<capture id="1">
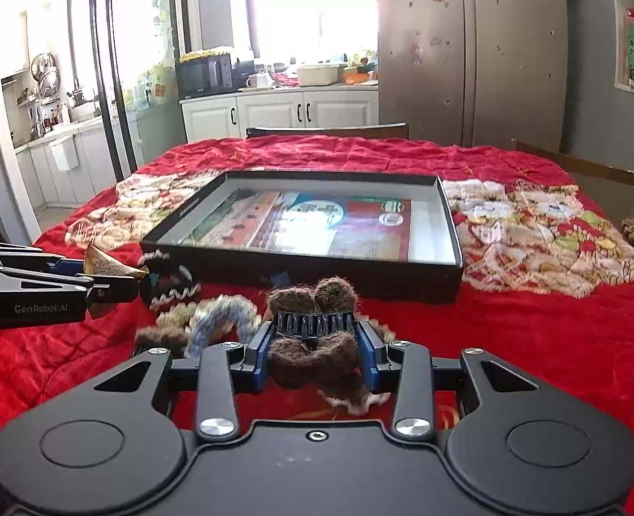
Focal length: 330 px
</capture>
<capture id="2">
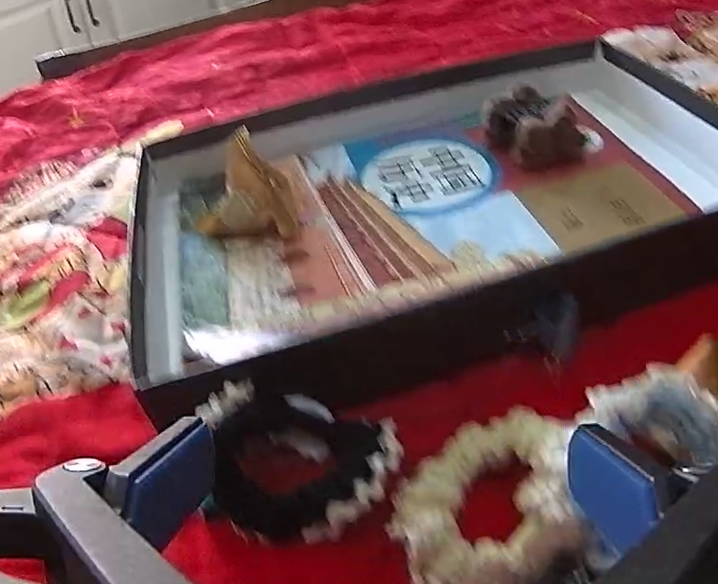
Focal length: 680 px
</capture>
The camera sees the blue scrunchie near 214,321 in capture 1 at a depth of 9.1 inches.
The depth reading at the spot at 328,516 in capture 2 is 8.2 inches.
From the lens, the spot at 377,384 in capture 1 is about 3.6 inches away.
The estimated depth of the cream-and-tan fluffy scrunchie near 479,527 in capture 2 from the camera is 8.3 inches.
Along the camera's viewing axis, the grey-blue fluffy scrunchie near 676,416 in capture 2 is 7.2 inches out.
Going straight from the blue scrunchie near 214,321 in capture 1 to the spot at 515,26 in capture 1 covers 62.9 inches.
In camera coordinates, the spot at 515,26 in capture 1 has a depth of 39.1 inches.
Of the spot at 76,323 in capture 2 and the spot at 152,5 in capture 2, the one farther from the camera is the spot at 152,5 in capture 2.
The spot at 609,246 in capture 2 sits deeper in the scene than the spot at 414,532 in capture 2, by 2.1 inches.
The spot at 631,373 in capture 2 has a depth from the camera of 9.9 inches.
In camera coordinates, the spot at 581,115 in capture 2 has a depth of 16.1 inches.
